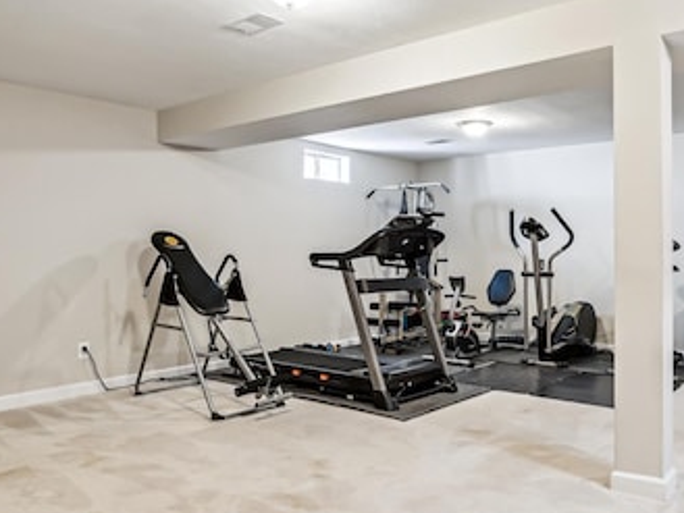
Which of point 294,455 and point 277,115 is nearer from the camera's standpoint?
point 294,455

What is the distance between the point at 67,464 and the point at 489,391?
3.08 meters

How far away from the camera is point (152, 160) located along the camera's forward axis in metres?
5.67

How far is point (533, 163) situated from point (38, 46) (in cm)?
564

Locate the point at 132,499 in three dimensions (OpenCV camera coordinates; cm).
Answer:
(-97, 113, 286)

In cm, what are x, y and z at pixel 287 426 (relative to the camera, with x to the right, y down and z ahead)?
(-35, 113, 403)

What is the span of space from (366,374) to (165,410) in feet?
5.01

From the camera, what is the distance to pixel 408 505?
2688 millimetres

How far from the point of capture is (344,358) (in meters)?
5.39

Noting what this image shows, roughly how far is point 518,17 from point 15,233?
396 centimetres

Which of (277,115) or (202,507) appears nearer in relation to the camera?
(202,507)

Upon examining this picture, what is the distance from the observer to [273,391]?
4.74 metres

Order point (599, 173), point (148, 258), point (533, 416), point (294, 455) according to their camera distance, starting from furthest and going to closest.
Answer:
1. point (599, 173)
2. point (148, 258)
3. point (533, 416)
4. point (294, 455)

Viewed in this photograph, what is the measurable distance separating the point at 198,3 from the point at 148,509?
2.52 m

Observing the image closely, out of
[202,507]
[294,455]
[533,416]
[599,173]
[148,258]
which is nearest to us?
[202,507]

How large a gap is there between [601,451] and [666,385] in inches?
30.3

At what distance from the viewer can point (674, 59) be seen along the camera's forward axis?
9.91 ft

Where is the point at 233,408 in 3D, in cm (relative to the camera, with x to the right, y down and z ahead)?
(-80, 114, 457)

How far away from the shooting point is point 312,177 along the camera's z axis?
7.17 meters

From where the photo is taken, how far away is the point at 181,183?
5.87m

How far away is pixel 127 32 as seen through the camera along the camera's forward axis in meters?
3.67

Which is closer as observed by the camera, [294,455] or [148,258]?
[294,455]

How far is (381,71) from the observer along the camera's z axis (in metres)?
3.91
